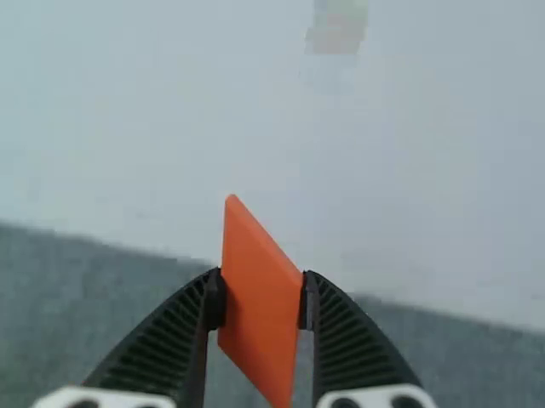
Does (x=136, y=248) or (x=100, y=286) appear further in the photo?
(x=136, y=248)

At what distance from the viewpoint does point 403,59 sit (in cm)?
36.0

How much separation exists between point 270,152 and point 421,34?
0.192m

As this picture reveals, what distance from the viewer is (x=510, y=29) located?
334mm

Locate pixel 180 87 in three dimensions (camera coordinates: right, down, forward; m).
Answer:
(-0.096, -0.124, 0.422)

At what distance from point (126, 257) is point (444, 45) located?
1.480 ft

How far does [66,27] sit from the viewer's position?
409 mm

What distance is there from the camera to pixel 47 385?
36.9cm

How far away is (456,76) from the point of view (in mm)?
361

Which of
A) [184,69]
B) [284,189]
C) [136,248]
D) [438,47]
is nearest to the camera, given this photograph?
[438,47]

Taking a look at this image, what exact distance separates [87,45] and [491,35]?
15.61 inches

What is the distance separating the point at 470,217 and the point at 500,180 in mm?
54

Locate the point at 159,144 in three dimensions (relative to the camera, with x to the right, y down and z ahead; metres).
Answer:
(-0.133, -0.070, 0.472)

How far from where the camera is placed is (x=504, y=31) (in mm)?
336

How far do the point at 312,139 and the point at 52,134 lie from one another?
1.082 ft

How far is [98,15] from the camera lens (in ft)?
1.298

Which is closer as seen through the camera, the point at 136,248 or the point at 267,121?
the point at 267,121

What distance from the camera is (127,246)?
55.1 centimetres

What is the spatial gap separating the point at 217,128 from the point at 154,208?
166 mm

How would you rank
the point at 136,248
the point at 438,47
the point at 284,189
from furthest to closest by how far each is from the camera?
the point at 136,248 → the point at 284,189 → the point at 438,47

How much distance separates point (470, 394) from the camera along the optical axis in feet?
1.340

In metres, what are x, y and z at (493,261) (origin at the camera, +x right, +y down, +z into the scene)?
(0.273, 0.073, 0.473)
